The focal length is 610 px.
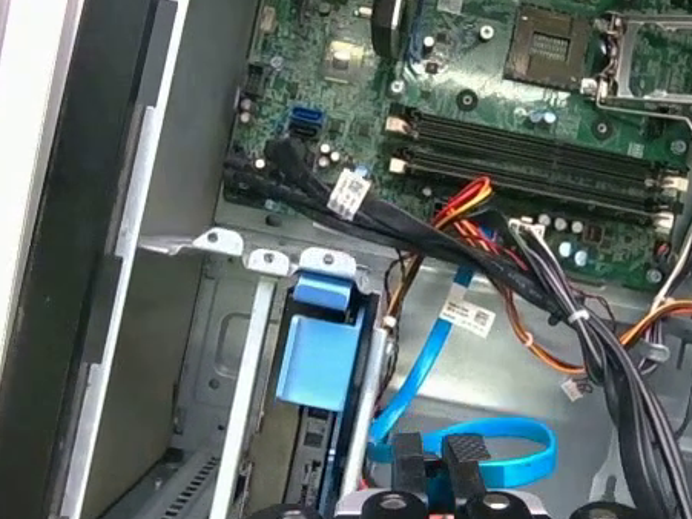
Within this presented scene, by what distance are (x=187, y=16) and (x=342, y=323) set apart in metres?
0.122

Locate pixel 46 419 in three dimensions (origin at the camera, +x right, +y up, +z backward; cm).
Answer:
(-8.2, -4.4, -17.7)

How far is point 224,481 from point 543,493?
0.216 metres

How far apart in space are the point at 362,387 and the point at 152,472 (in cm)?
16.7

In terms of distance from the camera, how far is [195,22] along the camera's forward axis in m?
0.226

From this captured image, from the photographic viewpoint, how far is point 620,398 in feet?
0.794

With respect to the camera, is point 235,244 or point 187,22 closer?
point 235,244

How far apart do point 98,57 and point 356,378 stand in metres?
0.122

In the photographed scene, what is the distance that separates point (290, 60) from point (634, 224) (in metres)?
0.204

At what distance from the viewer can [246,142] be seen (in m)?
0.326

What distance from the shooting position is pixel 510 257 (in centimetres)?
26.9

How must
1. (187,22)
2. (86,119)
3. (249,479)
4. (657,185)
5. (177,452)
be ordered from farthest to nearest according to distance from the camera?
(177,452) → (657,185) → (187,22) → (249,479) → (86,119)

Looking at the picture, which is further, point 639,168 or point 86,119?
point 639,168

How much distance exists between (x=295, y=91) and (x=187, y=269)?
108 millimetres

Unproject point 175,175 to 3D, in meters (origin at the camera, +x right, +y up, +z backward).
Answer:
(-0.065, 0.032, -0.239)

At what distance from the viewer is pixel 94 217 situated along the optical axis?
175 mm

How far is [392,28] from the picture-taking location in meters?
0.256

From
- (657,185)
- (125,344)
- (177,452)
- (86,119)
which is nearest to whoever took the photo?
(86,119)

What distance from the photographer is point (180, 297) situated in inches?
12.32

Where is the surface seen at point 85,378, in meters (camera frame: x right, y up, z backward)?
(-0.074, -0.034, -0.182)

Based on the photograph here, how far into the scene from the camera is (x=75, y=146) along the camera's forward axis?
0.571ft

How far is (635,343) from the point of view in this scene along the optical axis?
298mm

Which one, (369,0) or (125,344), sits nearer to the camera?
(125,344)
